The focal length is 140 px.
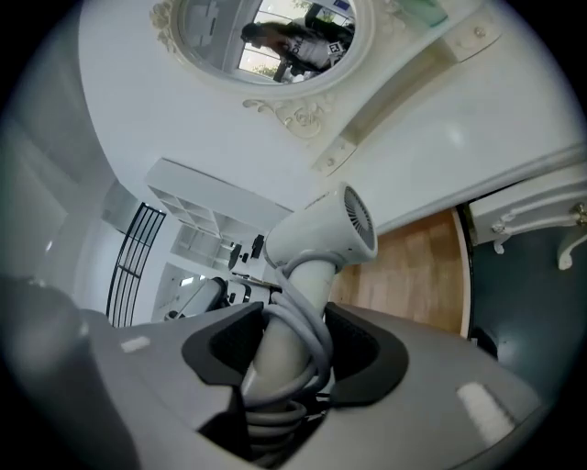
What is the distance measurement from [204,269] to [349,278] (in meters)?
3.079

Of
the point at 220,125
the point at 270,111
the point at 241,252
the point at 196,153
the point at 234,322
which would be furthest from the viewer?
the point at 241,252

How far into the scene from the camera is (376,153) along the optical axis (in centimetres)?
28.3

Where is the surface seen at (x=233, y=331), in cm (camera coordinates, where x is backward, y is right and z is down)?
(-6.8, -3.6, 5.7)

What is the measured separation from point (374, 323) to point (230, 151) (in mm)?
876

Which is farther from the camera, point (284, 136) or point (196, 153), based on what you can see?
point (196, 153)

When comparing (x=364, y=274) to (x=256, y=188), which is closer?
(x=364, y=274)

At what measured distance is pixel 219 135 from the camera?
55.2 cm

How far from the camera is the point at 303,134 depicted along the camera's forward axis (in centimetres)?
45.6

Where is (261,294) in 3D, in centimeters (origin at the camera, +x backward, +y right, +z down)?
(-247.4, -62.3, 112.2)

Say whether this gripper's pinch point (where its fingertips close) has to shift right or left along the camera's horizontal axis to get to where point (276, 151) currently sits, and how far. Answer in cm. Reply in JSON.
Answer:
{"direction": "left", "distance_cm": 8.0}

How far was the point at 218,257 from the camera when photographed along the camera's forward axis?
370.4 cm

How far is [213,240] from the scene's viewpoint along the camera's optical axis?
12.259 ft

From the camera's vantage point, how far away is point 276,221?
1.067 metres

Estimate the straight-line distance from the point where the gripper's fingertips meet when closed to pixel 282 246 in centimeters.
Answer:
4.5

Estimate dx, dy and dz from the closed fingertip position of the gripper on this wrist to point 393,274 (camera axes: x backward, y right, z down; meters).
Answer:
(-0.176, 0.244, 0.042)

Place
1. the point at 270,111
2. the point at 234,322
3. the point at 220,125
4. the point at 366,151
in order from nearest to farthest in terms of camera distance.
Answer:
the point at 234,322 < the point at 366,151 < the point at 270,111 < the point at 220,125

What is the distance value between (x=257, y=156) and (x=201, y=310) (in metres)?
0.725

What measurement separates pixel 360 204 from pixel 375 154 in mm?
279

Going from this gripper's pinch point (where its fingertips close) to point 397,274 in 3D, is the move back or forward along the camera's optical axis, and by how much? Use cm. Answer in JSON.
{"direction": "forward", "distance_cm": 16.8}

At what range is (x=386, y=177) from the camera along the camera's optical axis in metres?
0.238

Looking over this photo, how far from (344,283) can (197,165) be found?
45.27 inches

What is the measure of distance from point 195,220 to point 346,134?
162.7 cm

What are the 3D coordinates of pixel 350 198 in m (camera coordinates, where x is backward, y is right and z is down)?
(-0.110, 0.047, -0.031)

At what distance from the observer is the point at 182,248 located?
2.909m

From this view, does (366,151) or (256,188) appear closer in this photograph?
(366,151)

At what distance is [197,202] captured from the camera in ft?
2.787
